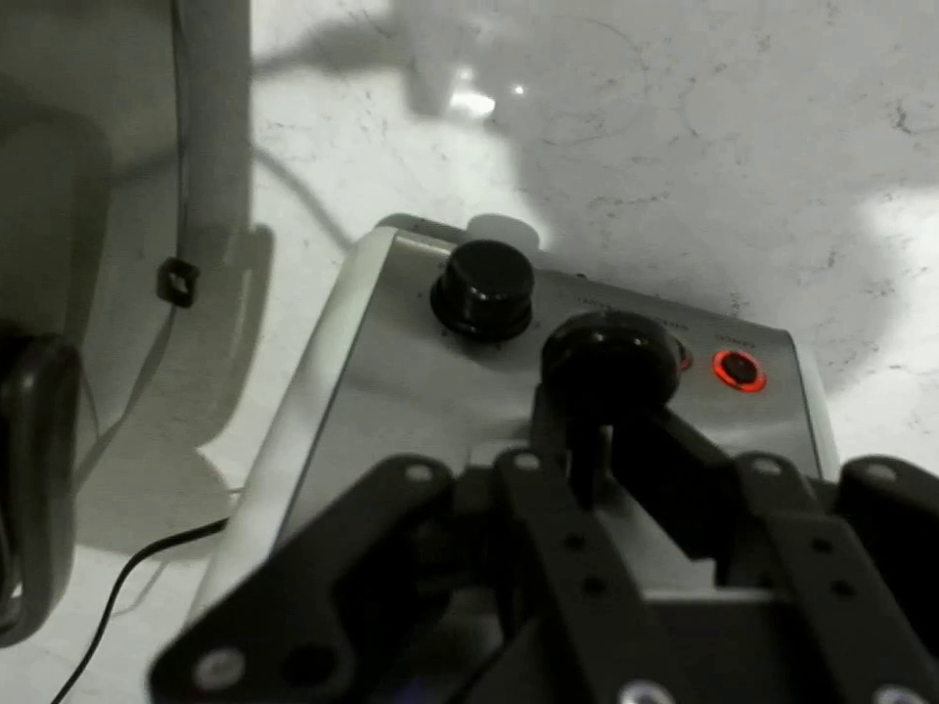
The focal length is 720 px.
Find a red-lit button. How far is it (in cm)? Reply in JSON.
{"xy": [739, 371], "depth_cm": 21.0}
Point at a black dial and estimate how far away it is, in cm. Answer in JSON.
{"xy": [483, 289], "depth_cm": 19.2}
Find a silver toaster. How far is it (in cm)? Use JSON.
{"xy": [408, 391], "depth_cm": 18.5}
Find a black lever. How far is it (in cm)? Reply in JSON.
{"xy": [610, 367], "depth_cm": 16.6}
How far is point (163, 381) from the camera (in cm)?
34.7
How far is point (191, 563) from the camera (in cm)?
49.7
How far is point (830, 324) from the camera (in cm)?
25.6
